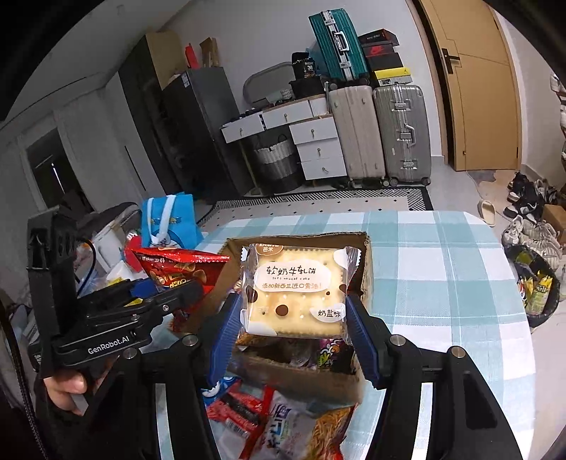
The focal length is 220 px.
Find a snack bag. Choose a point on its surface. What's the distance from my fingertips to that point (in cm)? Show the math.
Where the fingertips would meet: pixel (294, 304), depth ~ 12.9 cm
Snack bag: pixel (293, 288), depth ~ 12.8 cm
Forward = object depth - fingertip depth = 12.8 - 12.9 = -0.1 cm
Right of the fingertips ~ -0.1 cm
Down from the fingertips ~ -1.1 cm
Straight-line distance = sqrt(forward**2 + right**2 + down**2) = sqrt((-0.1)**2 + (-0.1)**2 + (-1.1)**2) = 1.1 cm
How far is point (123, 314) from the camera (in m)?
0.116
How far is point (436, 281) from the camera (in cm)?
28.5
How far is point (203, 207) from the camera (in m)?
2.888
